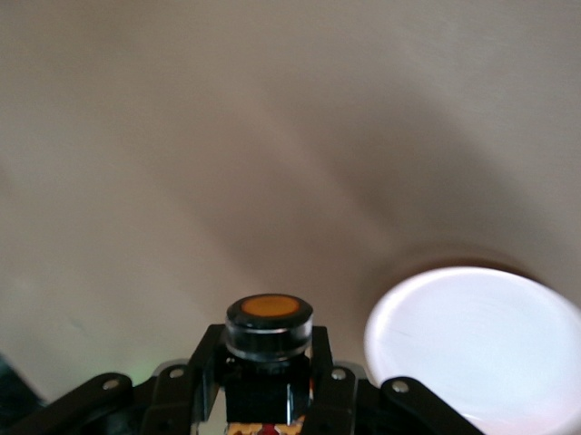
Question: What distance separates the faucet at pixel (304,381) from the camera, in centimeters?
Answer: I can't answer that: there isn't a faucet in the photo.

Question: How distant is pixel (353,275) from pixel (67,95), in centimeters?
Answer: 39.6 cm

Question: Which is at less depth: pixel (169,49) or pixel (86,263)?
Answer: pixel (169,49)

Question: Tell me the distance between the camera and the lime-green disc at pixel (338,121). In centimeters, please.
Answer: I can't tell, because I don't see any lime-green disc.

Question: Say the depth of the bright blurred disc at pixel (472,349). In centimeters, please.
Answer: 32.5 cm

